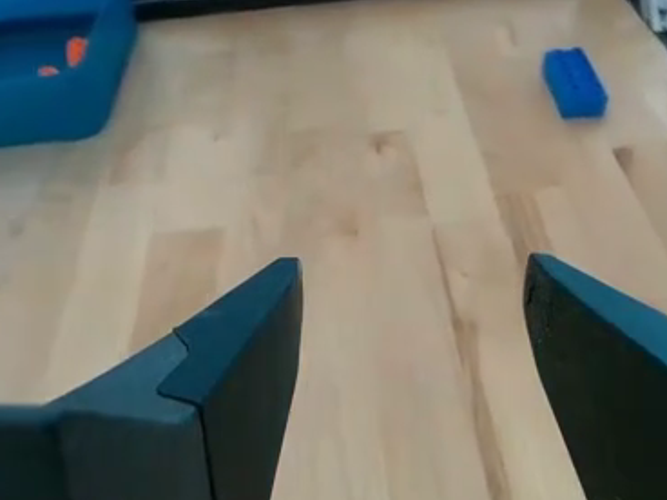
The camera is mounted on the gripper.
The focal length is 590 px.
Edge to edge, how wide is the small blue block @ [568, 73]?
Options: 5.9 cm | 3.6 cm
Answer: 3.6 cm
What depth does the camera see the small blue block @ [568, 73] at?
Options: 45.5 cm | 93.5 cm | 192.0 cm | 394.2 cm
Answer: 45.5 cm
